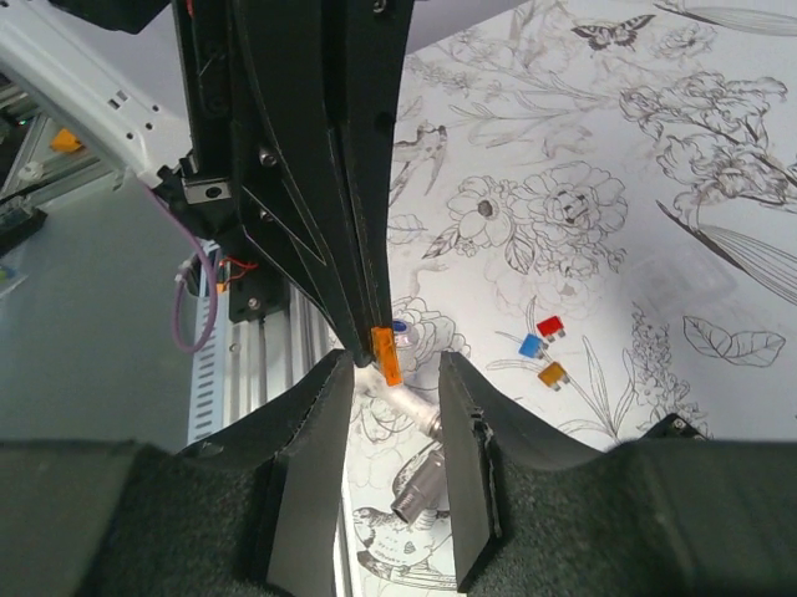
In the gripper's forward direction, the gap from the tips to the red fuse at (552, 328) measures 16.3 cm.
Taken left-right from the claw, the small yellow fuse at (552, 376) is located 12.5 cm to the right.
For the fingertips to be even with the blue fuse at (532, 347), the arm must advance 15.0 cm.
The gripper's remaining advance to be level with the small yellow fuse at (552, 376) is 12.2 cm.
